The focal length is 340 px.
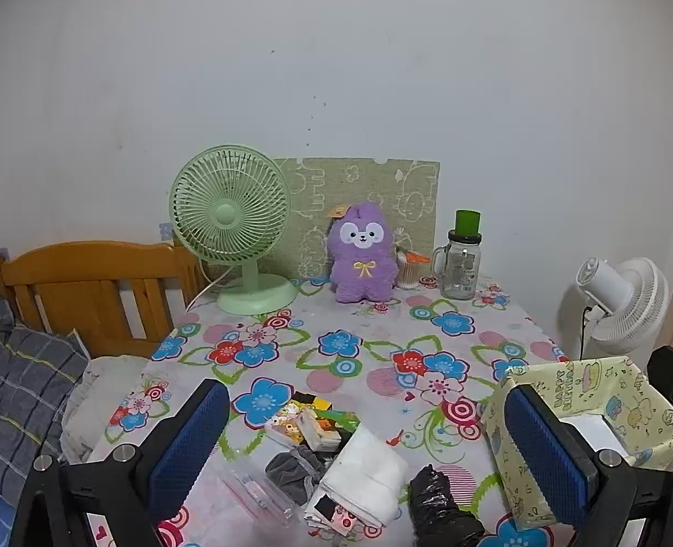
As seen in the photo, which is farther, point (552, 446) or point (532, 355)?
point (532, 355)

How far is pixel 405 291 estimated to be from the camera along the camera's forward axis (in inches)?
28.87

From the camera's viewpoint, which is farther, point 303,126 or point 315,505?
point 303,126

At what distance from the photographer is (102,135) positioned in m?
0.672

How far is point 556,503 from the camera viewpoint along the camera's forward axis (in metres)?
0.058

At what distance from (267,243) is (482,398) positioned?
1.416 feet

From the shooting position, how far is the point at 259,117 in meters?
0.685

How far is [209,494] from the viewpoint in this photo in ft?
0.905

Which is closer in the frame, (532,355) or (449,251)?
(532,355)

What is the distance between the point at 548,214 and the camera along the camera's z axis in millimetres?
760

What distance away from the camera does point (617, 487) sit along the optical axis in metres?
0.043

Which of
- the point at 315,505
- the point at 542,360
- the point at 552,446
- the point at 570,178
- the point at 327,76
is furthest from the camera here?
the point at 570,178

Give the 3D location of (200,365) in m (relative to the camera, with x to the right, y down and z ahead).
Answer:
(-0.216, 0.142, 0.486)

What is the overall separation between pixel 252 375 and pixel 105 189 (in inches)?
26.45

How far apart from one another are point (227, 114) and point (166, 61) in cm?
23.6

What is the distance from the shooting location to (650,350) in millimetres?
906

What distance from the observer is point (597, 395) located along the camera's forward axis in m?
0.311

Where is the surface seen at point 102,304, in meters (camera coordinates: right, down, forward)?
(-0.687, 0.081, 0.806)

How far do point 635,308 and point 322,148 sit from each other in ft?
2.830

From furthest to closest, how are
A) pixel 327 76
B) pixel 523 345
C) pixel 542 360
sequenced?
1. pixel 327 76
2. pixel 523 345
3. pixel 542 360

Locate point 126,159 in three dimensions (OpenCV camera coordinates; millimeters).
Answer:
(-538, -291, 701)

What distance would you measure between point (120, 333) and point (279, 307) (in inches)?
22.47

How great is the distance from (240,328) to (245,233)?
0.575 ft
